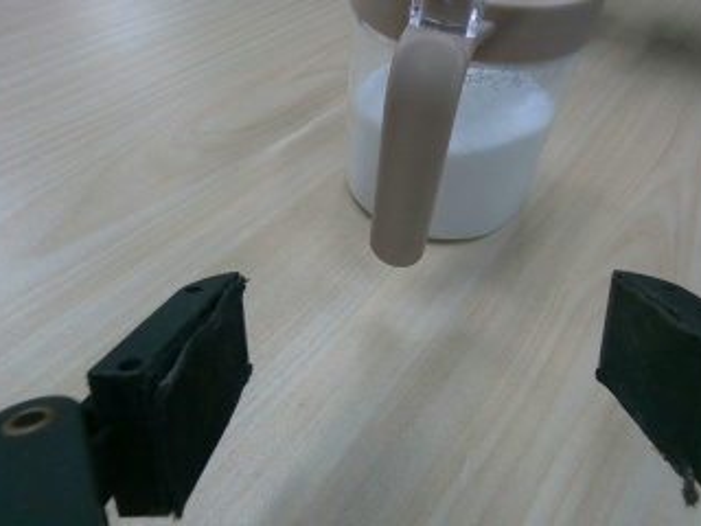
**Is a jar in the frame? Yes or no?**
Yes.

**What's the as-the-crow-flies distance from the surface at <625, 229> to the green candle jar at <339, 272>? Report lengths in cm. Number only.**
Not in view.

